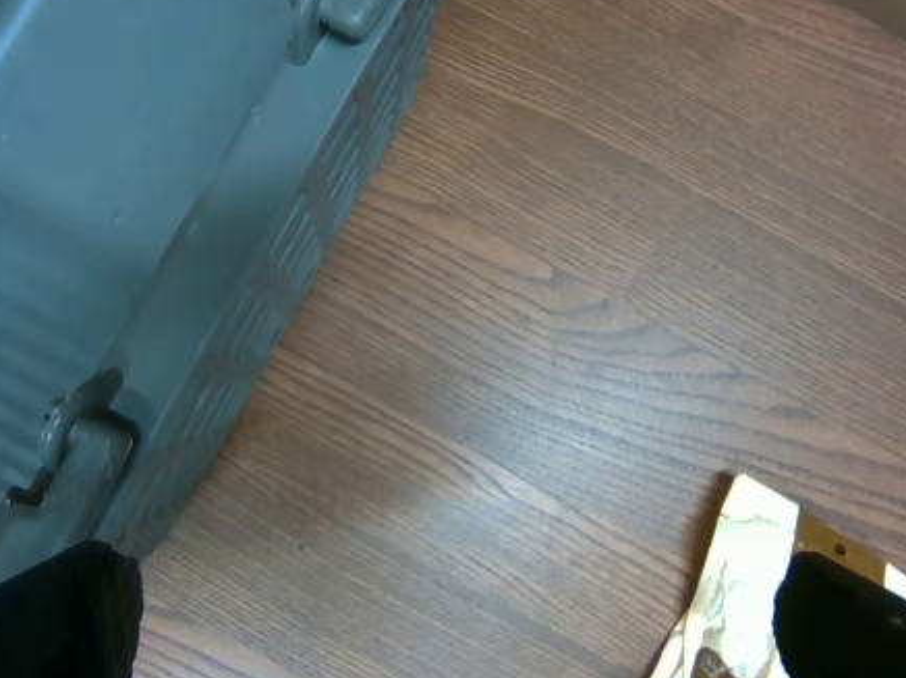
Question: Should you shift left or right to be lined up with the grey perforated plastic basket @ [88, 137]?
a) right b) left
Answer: b

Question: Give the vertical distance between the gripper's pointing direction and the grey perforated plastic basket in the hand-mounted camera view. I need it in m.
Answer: Up 0.007 m.

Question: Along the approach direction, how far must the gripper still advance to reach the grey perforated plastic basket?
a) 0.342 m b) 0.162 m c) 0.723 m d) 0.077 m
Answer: a

